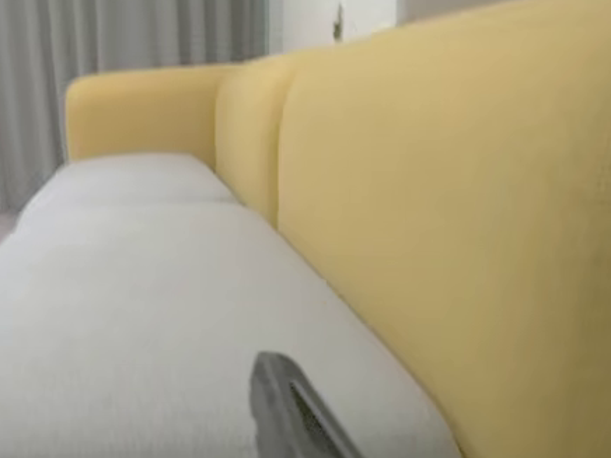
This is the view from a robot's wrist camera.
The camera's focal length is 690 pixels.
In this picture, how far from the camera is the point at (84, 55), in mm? The z-distance from the camera to the point at (84, 55) is 3372 mm.
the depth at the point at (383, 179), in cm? Measured from the camera, the point at (383, 179) is 90.2 cm away.
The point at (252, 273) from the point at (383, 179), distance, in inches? The point at (252, 273) and the point at (383, 179) are 8.2 in apart.
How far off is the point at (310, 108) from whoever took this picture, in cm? The z-distance from the camera to the point at (310, 108) is 131.7 cm.
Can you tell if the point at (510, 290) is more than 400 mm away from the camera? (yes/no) Yes
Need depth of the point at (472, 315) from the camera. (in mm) The z-distance from the camera to the point at (472, 315) is 661 mm.
